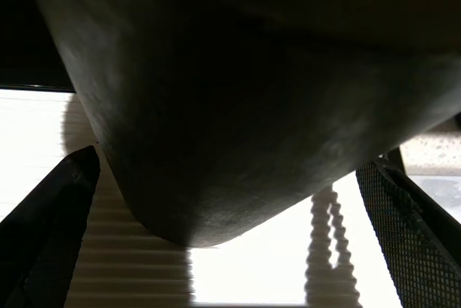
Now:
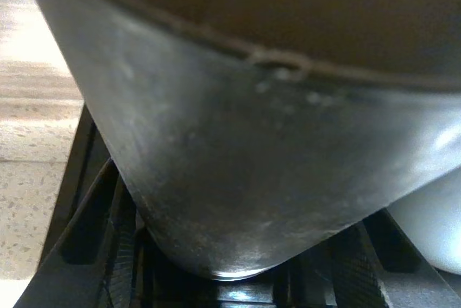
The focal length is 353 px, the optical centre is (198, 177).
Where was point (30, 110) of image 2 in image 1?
out of view
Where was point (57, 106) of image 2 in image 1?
out of view
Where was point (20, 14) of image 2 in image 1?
out of view
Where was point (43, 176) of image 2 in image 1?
out of view
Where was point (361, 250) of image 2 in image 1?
on the gripper
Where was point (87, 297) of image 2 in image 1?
on the gripper
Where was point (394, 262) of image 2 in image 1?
on the gripper
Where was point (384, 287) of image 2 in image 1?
on the gripper
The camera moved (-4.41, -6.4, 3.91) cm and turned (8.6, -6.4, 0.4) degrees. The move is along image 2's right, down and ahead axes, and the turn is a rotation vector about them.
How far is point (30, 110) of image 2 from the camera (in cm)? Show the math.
Same point in image 1: out of view, so can't triangulate
Depth by eye ~ 20.5 cm
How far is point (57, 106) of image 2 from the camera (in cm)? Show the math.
Same point in image 1: out of view, so can't triangulate
Depth by eye ~ 20.6 cm
